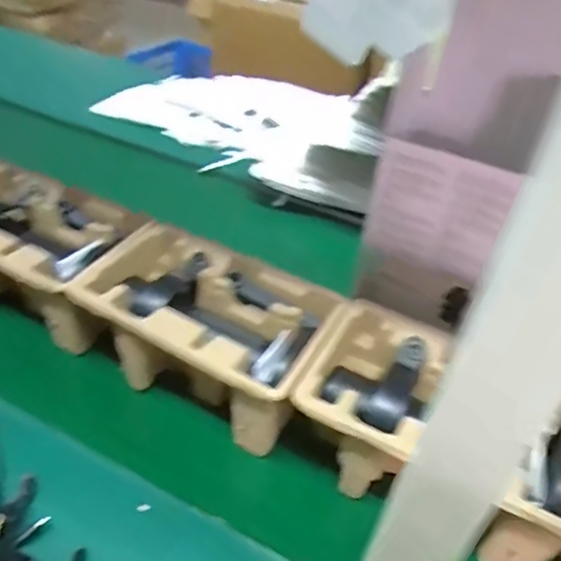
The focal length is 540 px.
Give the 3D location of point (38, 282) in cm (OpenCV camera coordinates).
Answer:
(-22.9, 0.2, 51.3)

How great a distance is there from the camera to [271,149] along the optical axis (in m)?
1.011

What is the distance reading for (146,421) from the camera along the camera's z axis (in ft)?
1.866

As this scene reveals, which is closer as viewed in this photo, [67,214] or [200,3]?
[67,214]

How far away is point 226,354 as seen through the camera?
1.480 feet

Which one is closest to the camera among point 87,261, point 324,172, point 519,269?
point 519,269

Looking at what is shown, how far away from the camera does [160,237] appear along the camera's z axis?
577mm

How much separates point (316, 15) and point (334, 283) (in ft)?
1.664

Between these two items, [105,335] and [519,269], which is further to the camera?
[105,335]

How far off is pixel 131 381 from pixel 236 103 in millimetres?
642

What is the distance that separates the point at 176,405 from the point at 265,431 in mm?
114

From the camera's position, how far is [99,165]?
1.162 meters

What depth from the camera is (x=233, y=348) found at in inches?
17.88

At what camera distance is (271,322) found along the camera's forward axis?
514 millimetres

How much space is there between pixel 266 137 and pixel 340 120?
148 mm

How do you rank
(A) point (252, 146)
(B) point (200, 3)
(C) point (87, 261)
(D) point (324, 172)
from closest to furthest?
(C) point (87, 261)
(D) point (324, 172)
(A) point (252, 146)
(B) point (200, 3)

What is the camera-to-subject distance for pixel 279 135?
1004mm

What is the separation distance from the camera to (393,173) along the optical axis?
0.543 m

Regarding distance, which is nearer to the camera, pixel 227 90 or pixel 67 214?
pixel 67 214

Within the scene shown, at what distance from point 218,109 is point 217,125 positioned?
32mm

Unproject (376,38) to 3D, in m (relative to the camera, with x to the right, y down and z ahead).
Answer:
(0.180, -0.452, 1.013)

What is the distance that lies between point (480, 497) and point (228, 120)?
875 mm

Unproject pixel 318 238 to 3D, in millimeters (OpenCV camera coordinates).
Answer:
(74, -81, 1050)
